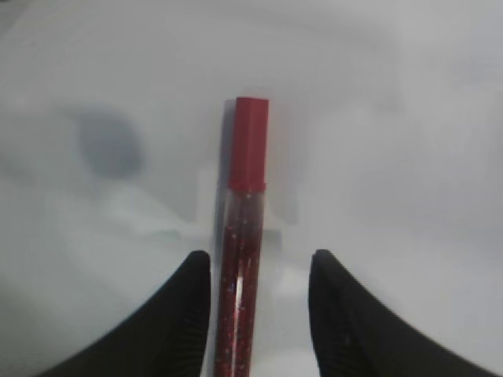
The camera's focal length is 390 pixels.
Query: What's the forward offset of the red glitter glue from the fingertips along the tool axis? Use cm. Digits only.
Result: 2
